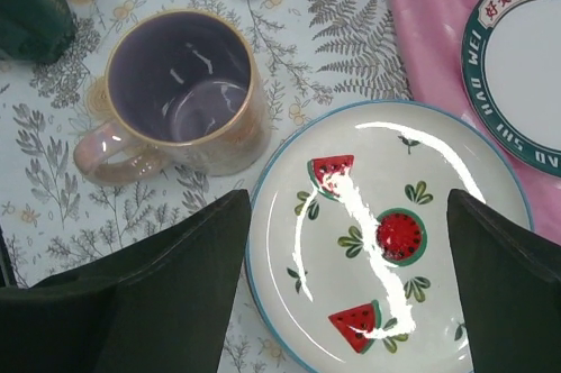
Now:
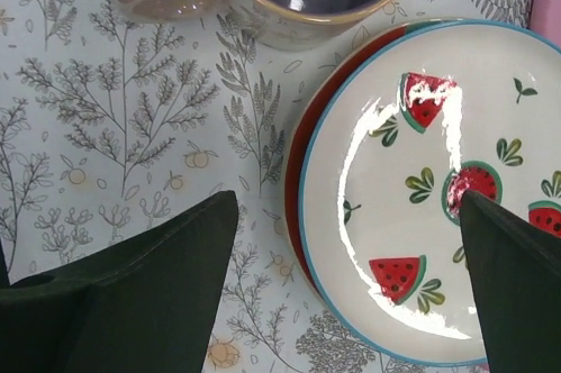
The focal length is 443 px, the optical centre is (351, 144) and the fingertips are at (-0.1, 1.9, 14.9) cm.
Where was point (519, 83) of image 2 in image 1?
[405, 139]
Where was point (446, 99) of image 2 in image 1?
[350, 169]
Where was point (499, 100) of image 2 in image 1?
[394, 157]
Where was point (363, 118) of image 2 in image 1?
[287, 203]
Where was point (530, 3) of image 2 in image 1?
[408, 79]
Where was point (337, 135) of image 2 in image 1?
[268, 221]
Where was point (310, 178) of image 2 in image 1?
[255, 260]
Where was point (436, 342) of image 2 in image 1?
out of view
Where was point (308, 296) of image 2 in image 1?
[300, 370]
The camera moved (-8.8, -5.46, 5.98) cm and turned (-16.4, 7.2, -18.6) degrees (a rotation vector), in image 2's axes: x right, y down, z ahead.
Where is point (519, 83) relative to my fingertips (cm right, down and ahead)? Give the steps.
Same point in image 1: (405, 139)
Lens distortion: small
Without the rotation = (405, 139) rotated by (16.4, -7.2, 18.6) degrees = (370, 20)
Parallax in x = 370 - 519 = -149 px
Pixels from centre = 370 - 351 = 19 px
Depth = (focal length * move right - pixels from centre * move ahead) / parallax = (443 * (-8.8) - 19 * 5.98) / (-149) = (-3898.4 - 113.62) / (-149) = -4012.02 / (-149) = 26.9 cm
Right of the camera = (x - centre x) * depth / focal length = (519 - 351) * 26.9 / 443 = 10.2 cm
Down from the camera = (y - centre y) * depth / focal length = (83 - 144) * 26.9 / 443 = -3.7 cm
Offset = (right, down, depth) - fingertips = (10.2, -3.7, 26.9) - (-0.1, 1.9, 14.9) = (10.3, -5.6, 12.0) cm
Between the fingers? no
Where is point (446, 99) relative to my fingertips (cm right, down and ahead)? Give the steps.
Same point in image 1: (350, 169)
Lens distortion: small
Without the rotation = (350, 169) rotated by (16.4, -7.2, 18.6) degrees = (307, 31)
Parallax in x = 307 - 446 = -139 px
Pixels from centre = 307 - 351 = -44 px
Depth = (focal length * move right - pixels from centre * move ahead) / parallax = (443 * (-8.8) - (-44) * 5.98) / (-139) = (-3898.4 - (-263.12)) / (-139) = -3635.28 / (-139) = 26.2 cm
Right of the camera = (x - centre x) * depth / focal length = (446 - 351) * 26.2 / 443 = 5.6 cm
Down from the camera = (y - centre y) * depth / focal length = (99 - 144) * 26.2 / 443 = -2.7 cm
Offset = (right, down, depth) - fingertips = (5.6, -2.7, 26.2) - (-0.1, 1.9, 14.9) = (5.7, -4.6, 11.3) cm
Between the fingers? no
